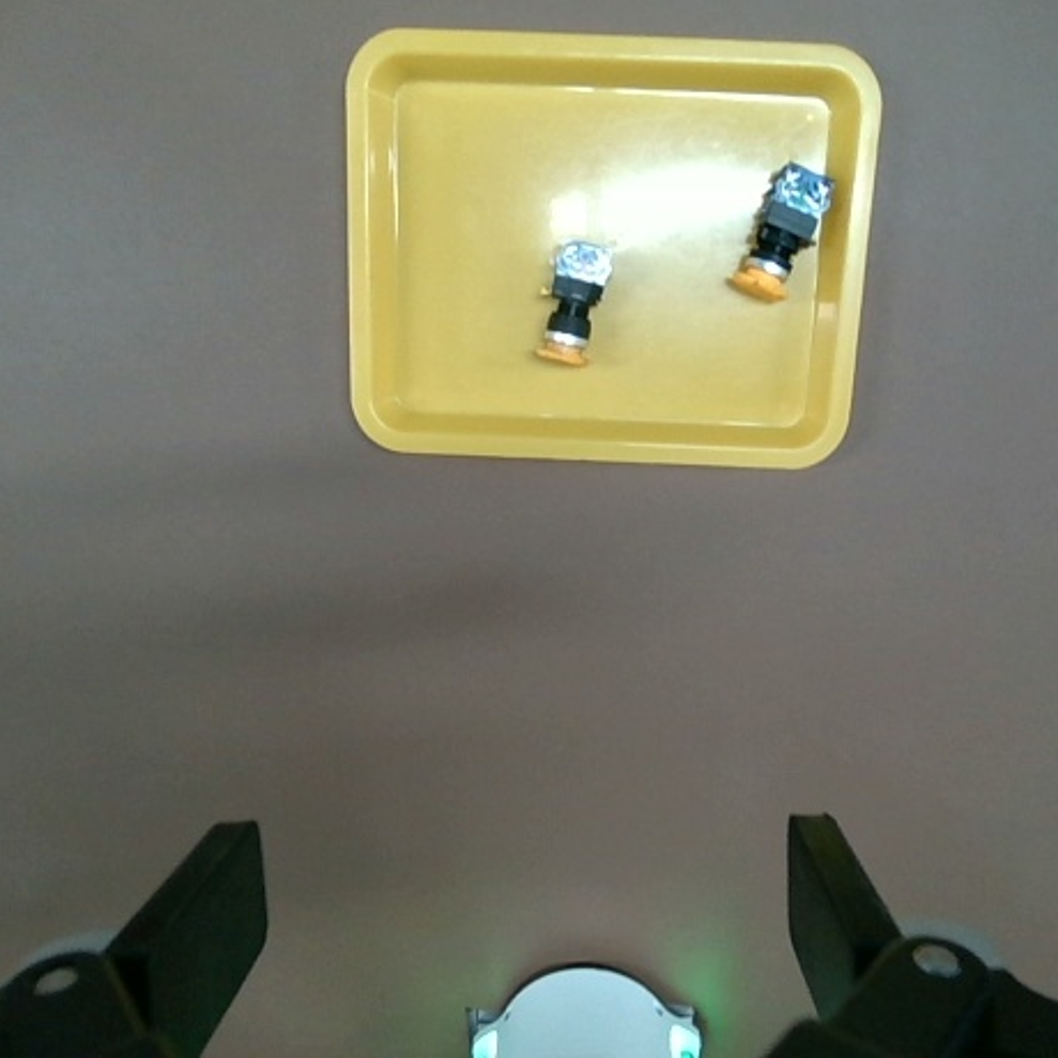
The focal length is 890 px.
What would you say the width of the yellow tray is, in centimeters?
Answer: 32.9 centimeters
